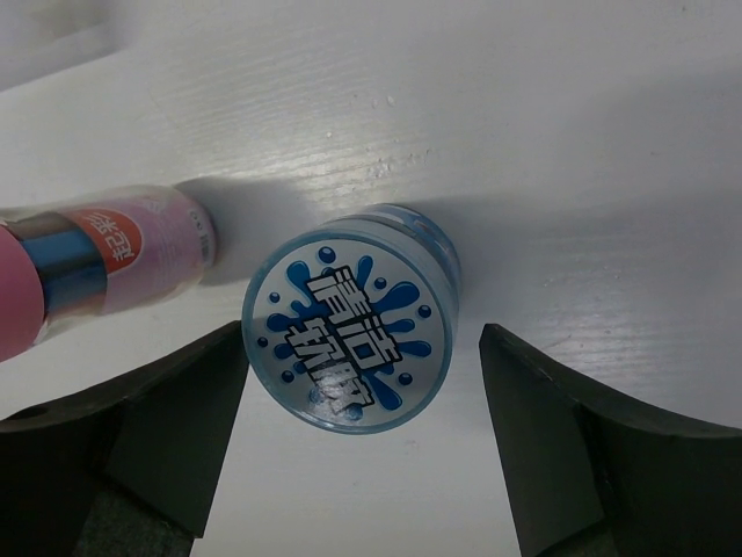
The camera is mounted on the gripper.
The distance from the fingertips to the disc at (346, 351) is 2 cm.
